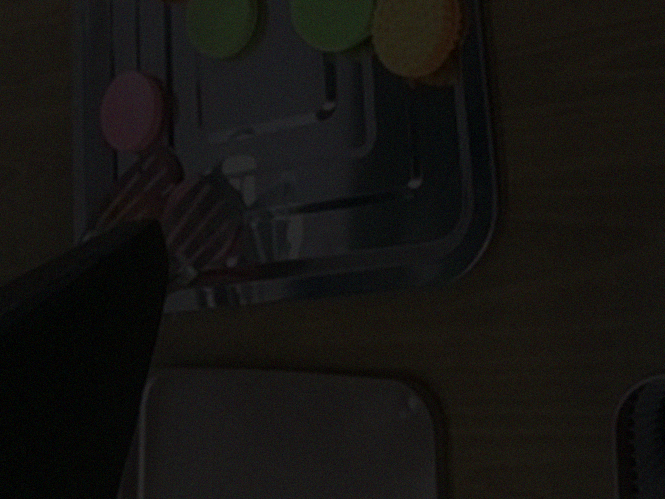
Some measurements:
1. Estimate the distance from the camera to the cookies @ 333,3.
446 mm
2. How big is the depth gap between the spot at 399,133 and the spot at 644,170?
67 mm
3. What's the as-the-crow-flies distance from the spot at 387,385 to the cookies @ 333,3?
178 mm
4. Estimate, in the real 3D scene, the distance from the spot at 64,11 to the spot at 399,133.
255 mm
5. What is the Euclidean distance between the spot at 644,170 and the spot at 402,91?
121 mm
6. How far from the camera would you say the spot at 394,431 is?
438 mm
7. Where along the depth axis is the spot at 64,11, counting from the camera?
581 mm
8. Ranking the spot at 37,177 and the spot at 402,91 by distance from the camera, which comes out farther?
the spot at 37,177
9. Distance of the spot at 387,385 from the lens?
440 mm
